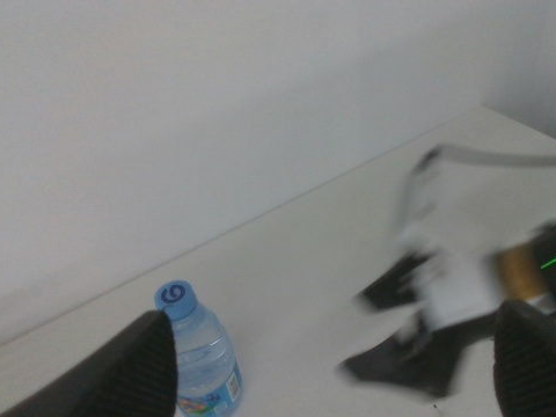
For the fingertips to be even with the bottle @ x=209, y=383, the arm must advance 0.28 m.
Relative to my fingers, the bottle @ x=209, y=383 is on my left.
